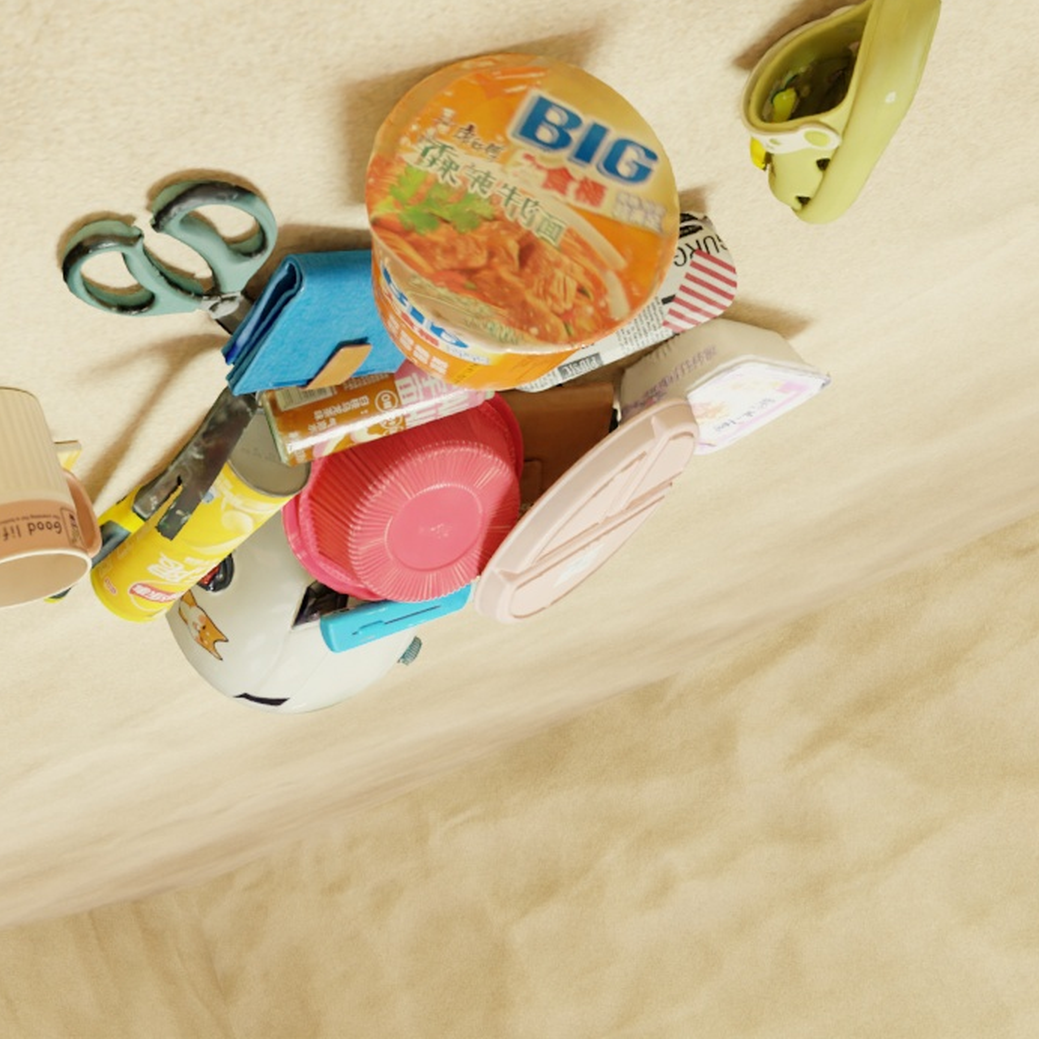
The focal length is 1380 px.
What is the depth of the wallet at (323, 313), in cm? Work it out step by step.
Edge pixels: (223, 355), (403, 355)
Actual span parallel to the image plane ≈ 10.4 cm
Span in pixels = 403 − 223 = 180 px
Depth = focal length × actual span / span in pixels = 1380 × 10.4 / 180 = 79.7 cm
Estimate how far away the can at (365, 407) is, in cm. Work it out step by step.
Edge pixels: (280, 456), (494, 393)
Actual span parallel to the image plane ≈ 14.7 cm
Span in pixels = √((494 − 280)² + (456 − 393)²) = 223 px
Depth = focal length × actual span / span in pixels = 1380 × 14.7 / 223 = 91.0 cm
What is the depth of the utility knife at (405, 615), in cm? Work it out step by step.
Edge pixels: (321, 636), (473, 588)
Actual span parallel to the image plane ≈ 12.4 cm
Span in pixels = √((473 − 321)² + (636 − 588)²) = 159 px
Depth = focal length × actual span / span in pixels = 1380 × 12.4 / 159 = 107.6 cm
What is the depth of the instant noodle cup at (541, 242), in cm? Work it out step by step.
Edge pixels: (513, 54), (513, 388)
Actual span parallel to the image plane ≈ 16.8 cm
Span in pixels = 388 − 54 = 334 px
Depth = focal length × actual span / span in pixels = 1380 × 16.8 / 334 = 69.4 cm
